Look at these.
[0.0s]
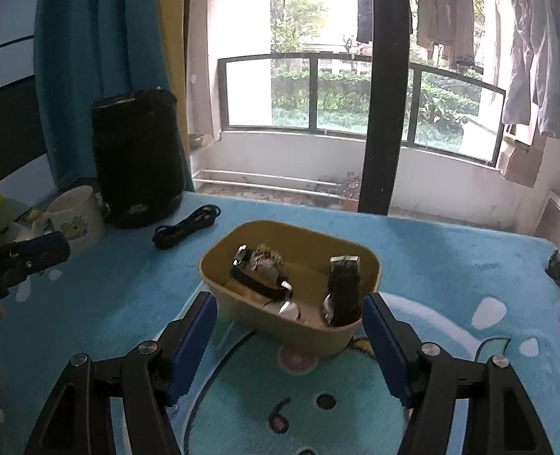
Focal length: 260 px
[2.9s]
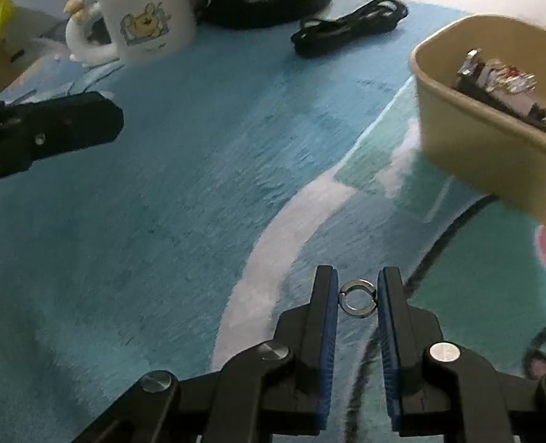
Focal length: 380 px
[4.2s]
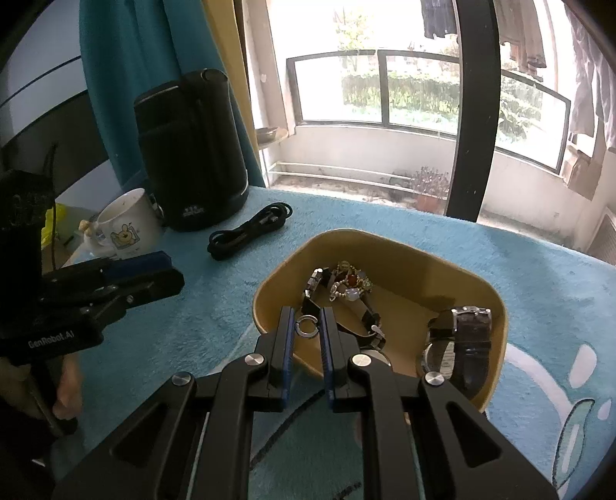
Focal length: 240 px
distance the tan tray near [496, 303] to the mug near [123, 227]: 16.5 inches
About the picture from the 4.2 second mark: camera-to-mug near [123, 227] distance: 10.3 inches
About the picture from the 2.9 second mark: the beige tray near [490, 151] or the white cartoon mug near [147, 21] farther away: the white cartoon mug
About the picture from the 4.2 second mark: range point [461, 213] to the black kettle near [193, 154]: 17.4 inches
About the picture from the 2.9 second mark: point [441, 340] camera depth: 3.3 inches
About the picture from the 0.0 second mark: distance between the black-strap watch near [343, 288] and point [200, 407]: 6.0 inches
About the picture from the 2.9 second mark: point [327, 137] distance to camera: 8.8 inches
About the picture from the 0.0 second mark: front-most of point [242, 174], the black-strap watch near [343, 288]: the black-strap watch near [343, 288]
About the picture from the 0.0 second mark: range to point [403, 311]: 9.4 inches
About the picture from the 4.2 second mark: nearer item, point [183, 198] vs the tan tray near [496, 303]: the tan tray near [496, 303]
